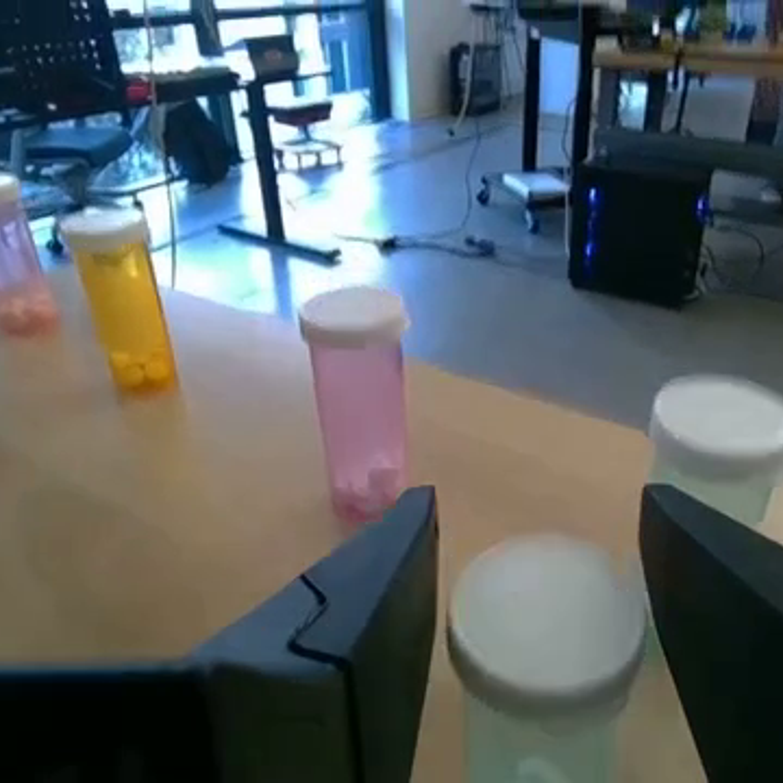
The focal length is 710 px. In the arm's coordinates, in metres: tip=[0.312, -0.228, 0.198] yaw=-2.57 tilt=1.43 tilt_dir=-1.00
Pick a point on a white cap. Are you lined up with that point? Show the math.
White cap: at (542, 620)
Where the gripper would land if lowered vertically: (543, 756)
Offset right in the image ~ -0.004 m
Offset up in the image ~ -0.023 m (as if seen from straight overhead; perspective puts the point's pixel above the landing spot)
Image right, in the arm's axes = (cos(yaw), sin(yaw)) = (cos(-2.57), sin(-2.57)) = (-0.841, -0.541)
Image up, in the arm's axes = (-sin(yaw), cos(yaw)) = (0.541, -0.841)
Move = offset right * image right + offset up * image up = -0.004 * (-0.841, -0.541) + (-0.023) * (0.541, -0.841) = (-0.009, 0.022) m
New position = tip + move = (0.312, -0.228) + (-0.009, 0.022) = (0.303, -0.206) m
Length of the move = sqrt((-0.009)**2 + 0.022**2) = 0.024 m
Lined up (within 0.02 m)? 0.024 >= 0.02, so no
